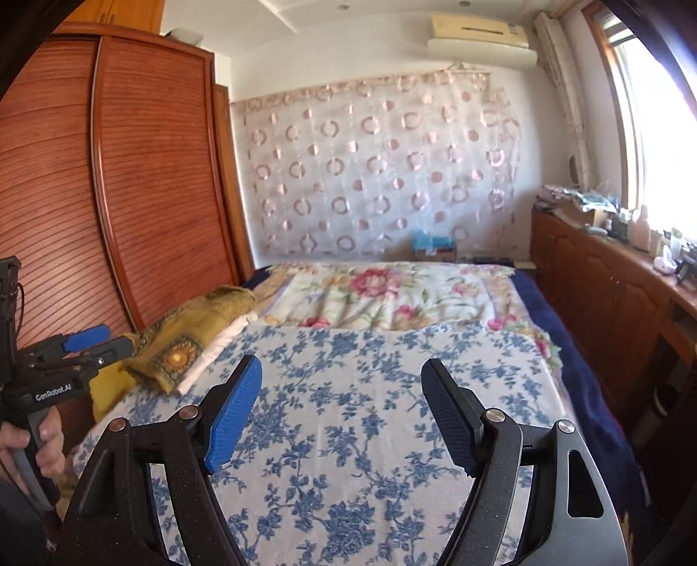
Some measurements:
Looking at the blue-flowered sheet at pixel (349, 436) and the folded white cloth at pixel (214, 353), the one further back is the folded white cloth.
Along the camera's viewing axis, the mustard-yellow cloth at pixel (187, 335) is 16 inches out.
Seen from the camera, the point at (294, 189) lies at a depth of 83 inches.
The distance between the lens and the point at (243, 331) is 21 inches.
